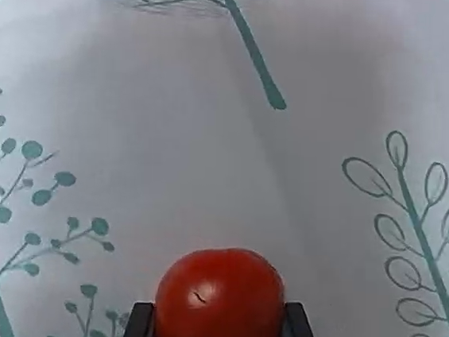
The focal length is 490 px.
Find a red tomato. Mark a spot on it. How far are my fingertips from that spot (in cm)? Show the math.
Where the fingertips would meet: at (208, 324), depth ≈ 13.1 cm
Red tomato: at (218, 301), depth ≈ 10.3 cm
Ahead = object depth - fingertip depth = 10.3 - 13.1 = -2.8 cm
Right of the fingertips ≈ 0.2 cm
Down from the fingertips ≈ -1.2 cm
Distance = sqrt(ahead^2 + right^2 + down^2) = sqrt((-2.8)^2 + 0.2^2 + (-1.2)^2) = 3.1 cm
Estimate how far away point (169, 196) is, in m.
0.140
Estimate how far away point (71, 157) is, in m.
0.141
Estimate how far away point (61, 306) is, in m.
0.128
